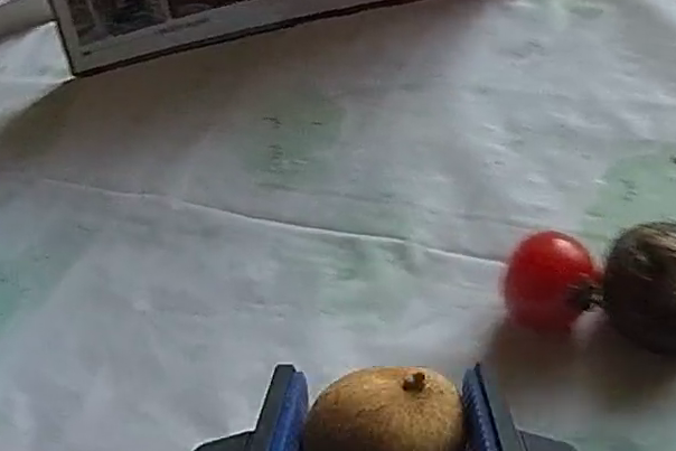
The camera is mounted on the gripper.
To tow the brown kiwi over to the red tomato at (548, 280), which way should the robot drag it, left or right?
[A] left
[B] right
Answer: [B]
To widen the gap between the red tomato at (548, 280) and the brown kiwi by moving only the brown kiwi, should it be shoved right or left in the image?
[A] right
[B] left
Answer: [B]
If the brown kiwi were picked up and set down right beside the red tomato at (548, 280), would it have moved mostly away from the camera or toward the camera?
[A] away from the camera
[B] toward the camera
Answer: [A]
To make 'the red tomato at (548, 280) is ___ the camera than the brown kiwi' true, which would you put in the blank, farther from or closer to?
[A] closer to
[B] farther from
Answer: [B]
